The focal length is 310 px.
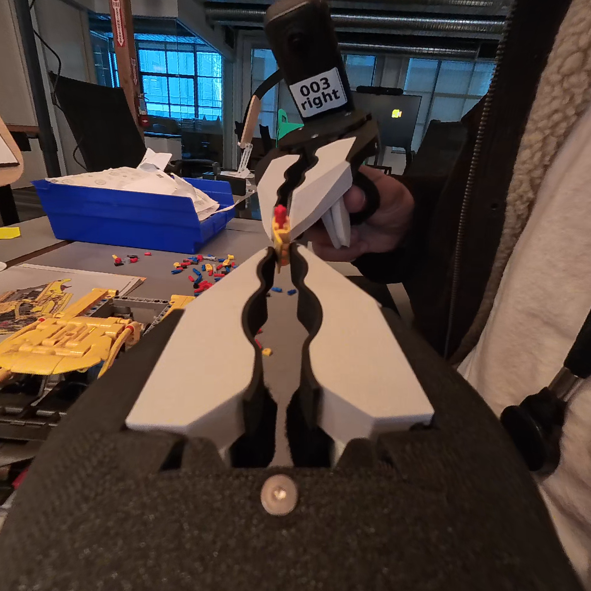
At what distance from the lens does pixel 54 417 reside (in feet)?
0.597

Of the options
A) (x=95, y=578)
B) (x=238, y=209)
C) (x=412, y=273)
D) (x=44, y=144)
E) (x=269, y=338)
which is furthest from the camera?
(x=238, y=209)

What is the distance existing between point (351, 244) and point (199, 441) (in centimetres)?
22.1

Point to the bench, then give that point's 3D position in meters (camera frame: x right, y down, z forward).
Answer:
(157, 268), at (-0.216, -0.045, 0.478)

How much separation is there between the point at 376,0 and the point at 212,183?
17.629ft

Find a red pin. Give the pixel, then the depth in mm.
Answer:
[280,213], 130 mm

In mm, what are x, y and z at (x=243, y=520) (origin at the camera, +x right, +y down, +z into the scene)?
(-8, 33, 49)

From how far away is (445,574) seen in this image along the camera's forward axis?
0.147 feet

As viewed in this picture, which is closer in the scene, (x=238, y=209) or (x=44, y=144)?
(x=44, y=144)

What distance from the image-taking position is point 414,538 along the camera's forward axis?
48 mm

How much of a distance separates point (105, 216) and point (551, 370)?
60.3 cm

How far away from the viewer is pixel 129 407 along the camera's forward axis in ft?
0.221

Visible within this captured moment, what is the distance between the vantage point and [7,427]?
17.2cm

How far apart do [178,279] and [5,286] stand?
0.209 meters

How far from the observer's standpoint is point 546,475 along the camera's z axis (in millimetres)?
169

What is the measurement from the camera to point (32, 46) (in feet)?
1.853

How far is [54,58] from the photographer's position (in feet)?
13.124

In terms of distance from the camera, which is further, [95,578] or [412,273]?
[412,273]

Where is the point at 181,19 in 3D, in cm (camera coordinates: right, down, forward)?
(-176.7, -429.4, 451.4)
